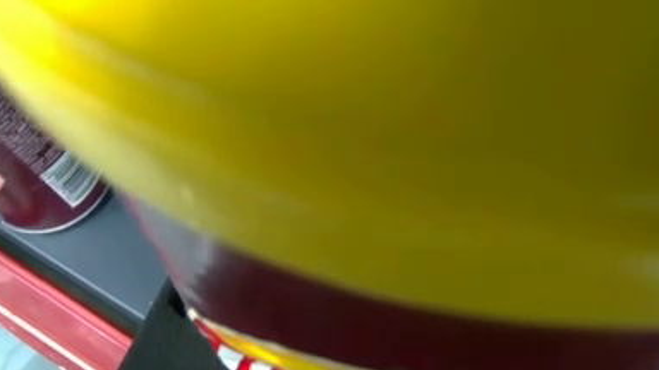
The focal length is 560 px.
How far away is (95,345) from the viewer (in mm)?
259

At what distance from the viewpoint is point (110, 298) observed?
25.8 cm

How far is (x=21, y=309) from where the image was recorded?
0.913ft

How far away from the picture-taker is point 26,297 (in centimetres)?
27.1

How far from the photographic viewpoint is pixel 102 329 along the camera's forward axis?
0.255m

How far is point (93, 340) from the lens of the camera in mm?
259
